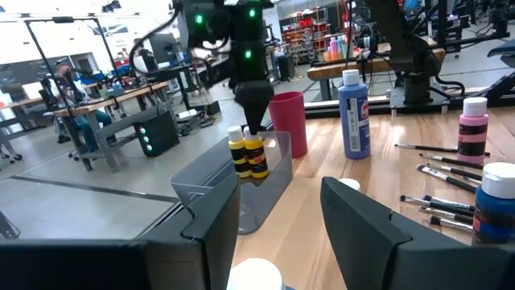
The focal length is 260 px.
**Question:** If the gripper moves 30 in in the direction it points, is it still short of the red cup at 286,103, or not?
**Answer:** No.

**Question:** distance camera the white bottle cap at 351,73
(Unit: inches)
**Answer:** Roughly 18.1 in.

**Question:** Estimate how much forward motion is left before the fingertips draw level with the small pink bottle at 475,116. (Unit: inches)
**Answer:** Roughly 10.8 in.

**Question:** Tell me whether the white bottle cap at 351,73 is left or right of the end effector.
**Answer:** Right.

**Question:** How far does the red cup sit to either side of the jaws (inches)?
**Answer:** 1.6 in to the right.

**Question:** Tell me the sideways distance I'd have to cover to line up with the small pink bottle at 475,116. (Unit: inches)
**Answer:** 11.9 in to the right.

**Question:** I'm the arm. In my wrist camera, how far is the white bottle cap at 351,73 above or below where I'm pointing (inches)?
**Answer:** 0.8 in up.

